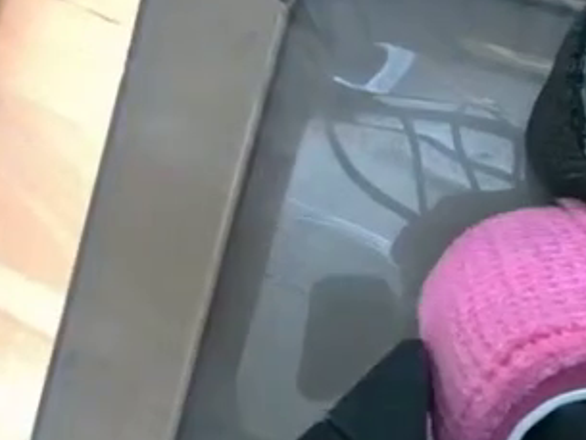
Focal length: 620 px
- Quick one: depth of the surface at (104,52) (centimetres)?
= 19.7
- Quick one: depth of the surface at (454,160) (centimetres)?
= 16.6
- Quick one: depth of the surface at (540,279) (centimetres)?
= 8.9
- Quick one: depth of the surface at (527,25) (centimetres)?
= 16.2
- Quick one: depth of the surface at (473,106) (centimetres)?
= 16.5
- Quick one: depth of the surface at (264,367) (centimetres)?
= 18.0
